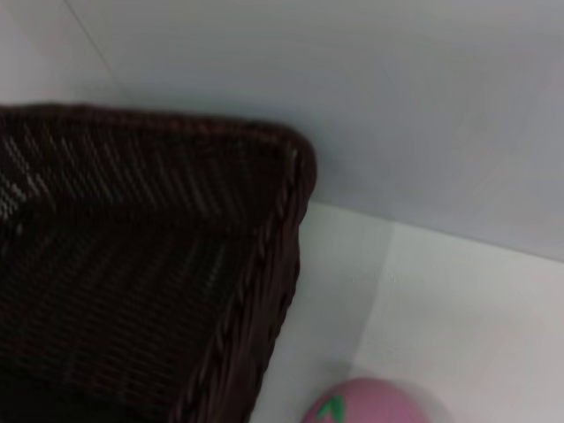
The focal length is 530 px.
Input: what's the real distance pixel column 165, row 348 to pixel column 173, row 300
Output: 3.3 cm
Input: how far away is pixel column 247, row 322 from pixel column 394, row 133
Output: 13.1 cm
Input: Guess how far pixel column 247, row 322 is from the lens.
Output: 22.6 cm
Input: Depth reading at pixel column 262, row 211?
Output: 34.4 cm
